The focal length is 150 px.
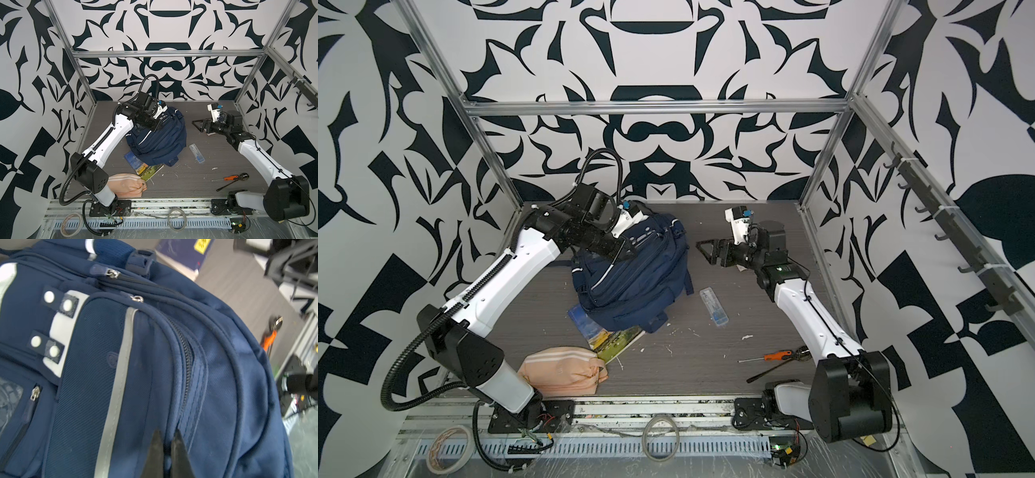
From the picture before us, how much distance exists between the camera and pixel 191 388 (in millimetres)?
88

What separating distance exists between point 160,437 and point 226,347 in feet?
0.24

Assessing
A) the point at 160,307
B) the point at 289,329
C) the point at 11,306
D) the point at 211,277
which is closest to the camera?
the point at 160,307

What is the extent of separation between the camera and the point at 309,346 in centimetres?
50.3

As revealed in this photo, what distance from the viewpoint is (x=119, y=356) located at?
11.6 cm

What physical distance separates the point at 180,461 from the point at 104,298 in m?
0.13

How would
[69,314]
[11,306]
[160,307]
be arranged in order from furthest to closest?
[11,306], [69,314], [160,307]

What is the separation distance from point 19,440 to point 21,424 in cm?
1.7

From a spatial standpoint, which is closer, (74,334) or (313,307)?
(74,334)

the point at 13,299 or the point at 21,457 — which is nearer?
the point at 21,457

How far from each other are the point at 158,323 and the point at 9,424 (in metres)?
0.22

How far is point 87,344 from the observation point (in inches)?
5.42

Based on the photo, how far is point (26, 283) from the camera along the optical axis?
0.720 feet

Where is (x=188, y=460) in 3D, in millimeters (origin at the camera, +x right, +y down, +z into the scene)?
(14, 44, 68)

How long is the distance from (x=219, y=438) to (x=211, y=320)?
8.5 centimetres

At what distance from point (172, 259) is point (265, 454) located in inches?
17.20

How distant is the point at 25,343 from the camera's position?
0.656 ft

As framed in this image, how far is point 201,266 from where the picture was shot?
1.392 feet

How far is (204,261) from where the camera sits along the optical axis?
0.43 meters

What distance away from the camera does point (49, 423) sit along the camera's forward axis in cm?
17.8

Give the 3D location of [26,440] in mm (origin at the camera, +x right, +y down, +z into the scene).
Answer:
(-155, 90, 177)

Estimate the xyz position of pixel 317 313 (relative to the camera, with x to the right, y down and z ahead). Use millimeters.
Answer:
(603, -160, 525)

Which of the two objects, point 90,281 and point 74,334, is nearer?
point 74,334
